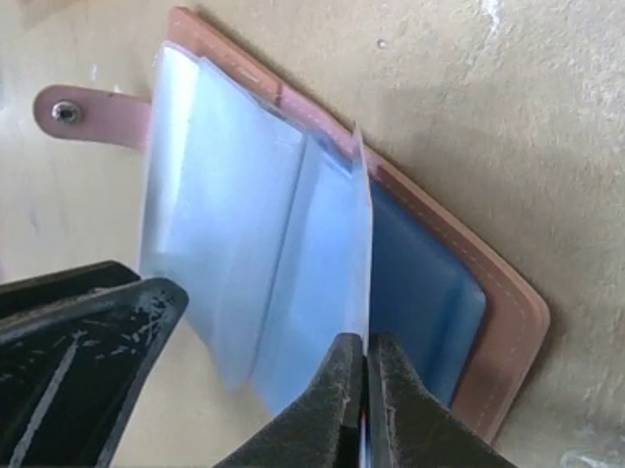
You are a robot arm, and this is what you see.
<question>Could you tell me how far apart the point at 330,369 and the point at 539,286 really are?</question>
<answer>2 inches</answer>
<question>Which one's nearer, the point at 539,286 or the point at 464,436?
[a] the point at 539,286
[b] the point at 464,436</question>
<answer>b</answer>
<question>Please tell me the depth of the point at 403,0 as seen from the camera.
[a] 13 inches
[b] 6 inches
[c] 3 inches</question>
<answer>b</answer>
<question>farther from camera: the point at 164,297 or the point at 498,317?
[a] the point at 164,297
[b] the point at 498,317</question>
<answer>a</answer>
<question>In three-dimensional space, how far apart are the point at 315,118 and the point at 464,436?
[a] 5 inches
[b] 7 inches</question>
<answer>a</answer>
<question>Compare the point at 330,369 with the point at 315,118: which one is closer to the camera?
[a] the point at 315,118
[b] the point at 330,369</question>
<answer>b</answer>
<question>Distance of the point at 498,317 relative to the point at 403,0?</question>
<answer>3 inches</answer>
